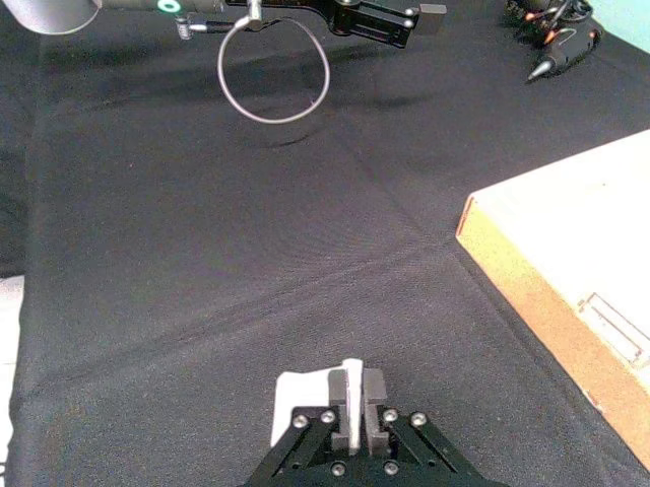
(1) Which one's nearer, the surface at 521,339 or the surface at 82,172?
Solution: the surface at 521,339
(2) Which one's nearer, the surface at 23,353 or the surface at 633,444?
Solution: the surface at 633,444
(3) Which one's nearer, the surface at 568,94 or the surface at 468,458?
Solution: the surface at 468,458
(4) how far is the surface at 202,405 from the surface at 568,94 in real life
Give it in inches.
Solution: 15.9 inches
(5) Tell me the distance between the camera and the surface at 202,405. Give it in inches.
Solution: 8.0 inches
